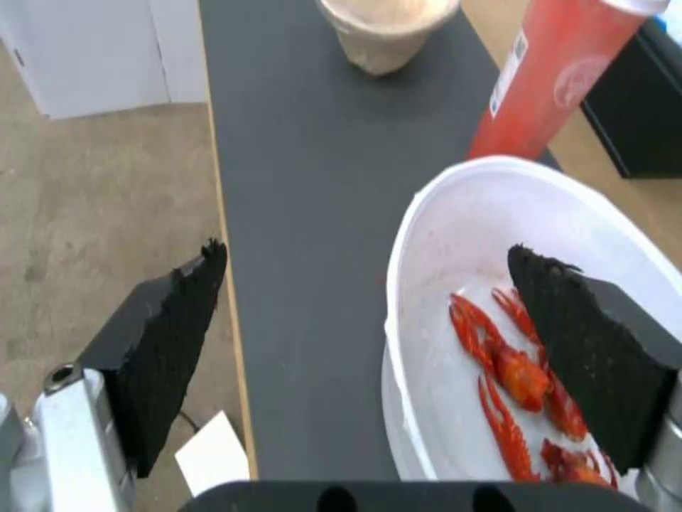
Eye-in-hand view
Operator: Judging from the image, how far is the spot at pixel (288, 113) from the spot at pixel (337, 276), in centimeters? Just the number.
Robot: 16.0
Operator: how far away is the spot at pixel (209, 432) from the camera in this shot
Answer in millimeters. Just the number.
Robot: 836
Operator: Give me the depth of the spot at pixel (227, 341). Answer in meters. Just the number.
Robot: 0.985
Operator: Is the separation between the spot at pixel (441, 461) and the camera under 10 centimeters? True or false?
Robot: False
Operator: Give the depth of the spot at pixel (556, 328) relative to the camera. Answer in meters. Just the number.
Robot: 0.100
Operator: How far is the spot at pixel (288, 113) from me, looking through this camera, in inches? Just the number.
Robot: 14.9
